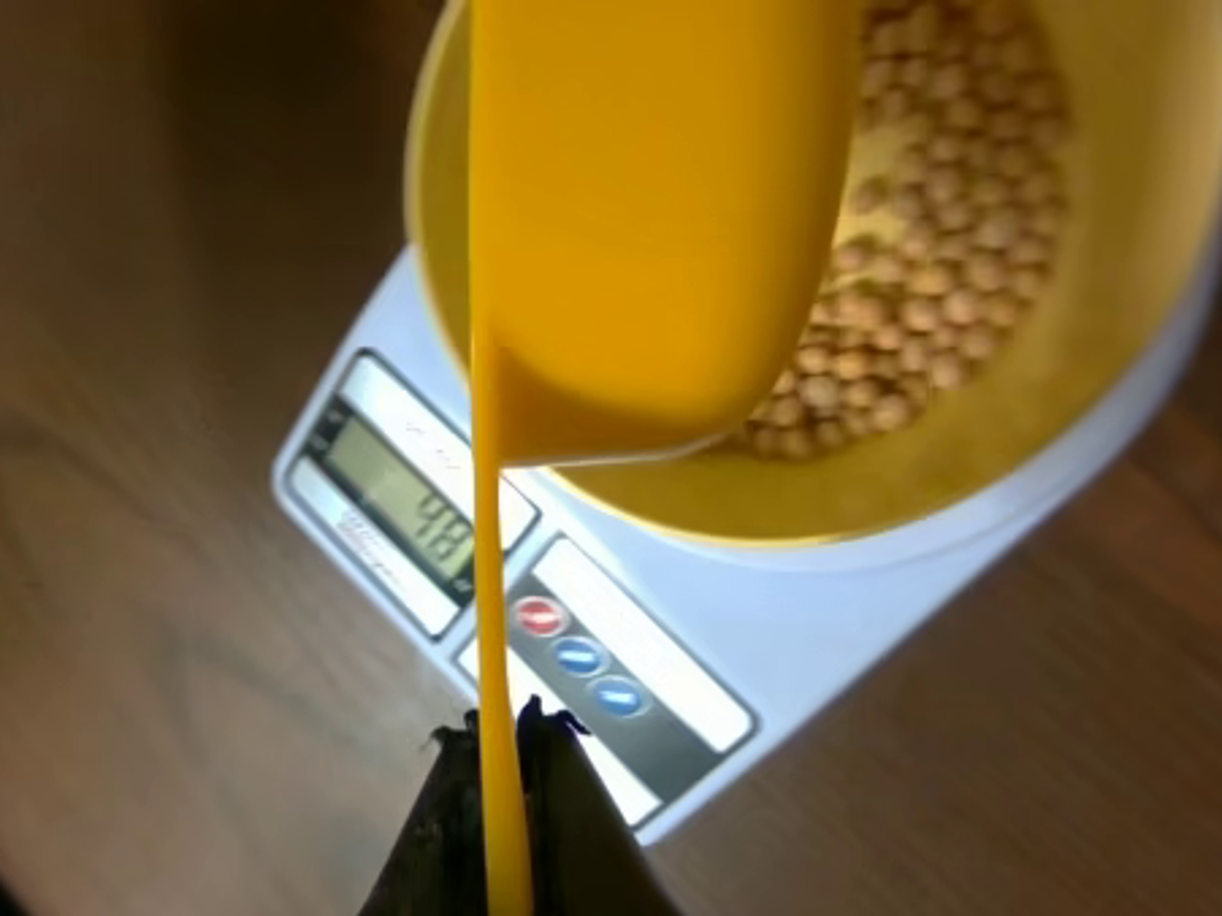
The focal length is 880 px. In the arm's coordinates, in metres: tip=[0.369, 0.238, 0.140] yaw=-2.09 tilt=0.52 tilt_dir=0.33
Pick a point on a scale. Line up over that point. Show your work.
Scale: at (694, 640)
Spot straight below the gripper: (696, 586)
Offset right in the picture ~ 0.000 m
Offset up in the picture ~ -0.014 m
Picture right, in the arm's axes = (cos(yaw), sin(yaw)) = (cos(-2.09), sin(-2.09)) = (-0.496, -0.868)
Picture up, in the arm's axes = (-sin(yaw), cos(yaw)) = (0.868, -0.496)
Move = offset right * picture right + offset up * picture up = 0.000 * (-0.496, -0.868) + (-0.014) * (0.868, -0.496) = (-0.012, 0.007) m
Goal = tip + move = (0.369, 0.238) + (-0.012, 0.007) = (0.357, 0.245) m
Length of the move = sqrt((-0.012)**2 + 0.007**2) = 0.014 m
Lined up before moving (within 0.02 m)? 0.014 < 0.02, so yes
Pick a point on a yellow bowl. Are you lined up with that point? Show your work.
Yellow bowl: at (1044, 380)
Spot straight below the gripper: (696, 586)
Offset right in the picture ~ 0.065 m
Offset up in the picture ~ 0.048 m
Picture right, in the arm's axes = (cos(yaw), sin(yaw)) = (cos(-2.09), sin(-2.09)) = (-0.496, -0.868)
Picture up, in the arm's axes = (-sin(yaw), cos(yaw)) = (0.868, -0.496)
Move = offset right * picture right + offset up * picture up = 0.065 * (-0.496, -0.868) + 0.048 * (0.868, -0.496) = (0.009, -0.080) m
Goal = tip + move = (0.369, 0.238) + (0.009, -0.080) = (0.378, 0.158) m
Length of the move = sqrt(0.009**2 + (-0.080)**2) = 0.081 m
Lined up (within 0.02 m)? 0.081 >= 0.02, so no
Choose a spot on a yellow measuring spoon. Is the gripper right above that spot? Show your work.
Yellow measuring spoon: at (659, 107)
Spot straight below the gripper: (696, 586)
Offset right in the picture ~ 0.015 m, after correcting for the viewing angle (in raw pixels, the point is left of the landing spot)
Offset up in the picture ~ 0.074 m
Picture right, in the arm's axes = (cos(yaw), sin(yaw)) = (cos(-2.09), sin(-2.09)) = (-0.496, -0.868)
Picture up, in the arm's axes = (-sin(yaw), cos(yaw)) = (0.868, -0.496)
Move = offset right * picture right + offset up * picture up = 0.015 * (-0.496, -0.868) + 0.074 * (0.868, -0.496) = (0.057, -0.050) m
Goal = tip + move = (0.369, 0.238) + (0.057, -0.050) = (0.426, 0.188) m
Length of the move = sqrt(0.057**2 + (-0.050)**2) = 0.076 m
Lined up (within 0.02 m)? 0.076 >= 0.02, so no
